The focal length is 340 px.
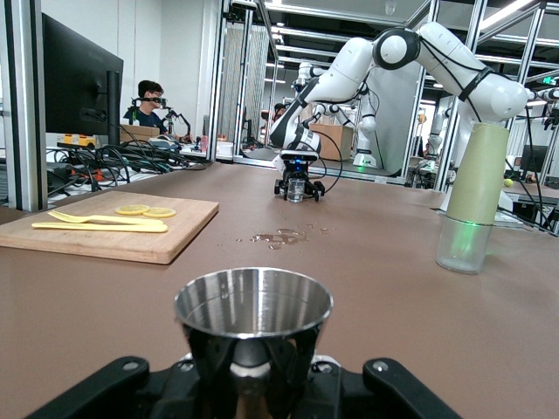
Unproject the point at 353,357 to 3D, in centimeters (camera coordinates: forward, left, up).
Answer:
(29.6, -6.2, -12.7)

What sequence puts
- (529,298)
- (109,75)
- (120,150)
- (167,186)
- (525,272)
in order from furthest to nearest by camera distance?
1. (120,150)
2. (109,75)
3. (167,186)
4. (525,272)
5. (529,298)

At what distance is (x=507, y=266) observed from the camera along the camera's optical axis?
61.8 centimetres

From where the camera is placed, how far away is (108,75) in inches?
46.78

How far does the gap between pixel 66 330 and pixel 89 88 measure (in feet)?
3.713

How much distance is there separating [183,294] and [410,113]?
8.711ft

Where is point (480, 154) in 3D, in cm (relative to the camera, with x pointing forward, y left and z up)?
(52.2, -30.8, 9.2)

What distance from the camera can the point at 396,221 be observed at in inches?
34.85

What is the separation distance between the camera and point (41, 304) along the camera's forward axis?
0.314 m

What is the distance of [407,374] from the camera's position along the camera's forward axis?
3.80 inches

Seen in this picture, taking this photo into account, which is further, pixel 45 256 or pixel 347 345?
pixel 45 256

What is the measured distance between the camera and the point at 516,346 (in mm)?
347

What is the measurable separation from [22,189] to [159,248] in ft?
0.940

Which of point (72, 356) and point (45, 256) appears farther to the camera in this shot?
point (45, 256)

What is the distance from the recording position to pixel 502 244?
0.781 metres

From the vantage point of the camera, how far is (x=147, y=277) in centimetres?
39.5

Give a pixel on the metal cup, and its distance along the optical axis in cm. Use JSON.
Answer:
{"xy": [253, 301], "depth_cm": 13.5}

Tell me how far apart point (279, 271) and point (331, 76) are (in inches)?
41.74
